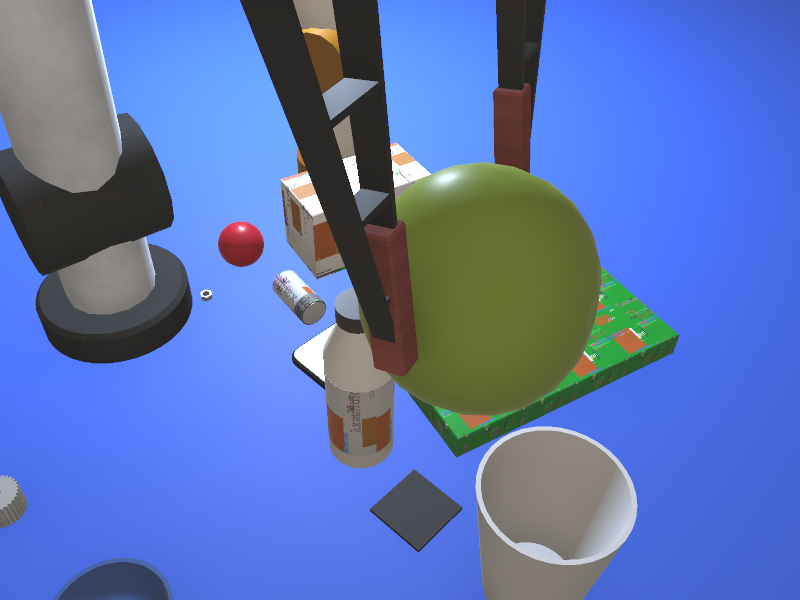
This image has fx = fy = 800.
(1) Which of these two is further from the camera: the tile at (416,510), the battery at (299,297)?
Solution: battery
(2) Checking: how far is the point at (501,79) from my camera right now in millimeters? Number only.
Solution: 211
(3) Range to the ball at (241,244) in millimeters? Number only.
Solution: 732
(4) which is deeper the cup at (550,514) or the point at (489,92)
Solution: point at (489,92)
(5) For this image, determine the depth of the point at (431,313). Answer in millimeters. Number only.
Solution: 181
(6) which one closer to camera, the point at (576,443) or the point at (626,312)?
Solution: point at (576,443)
(7) How far off is the cup at (550,514) from the tile at (416,510) in millimeters? Number only.
Solution: 97
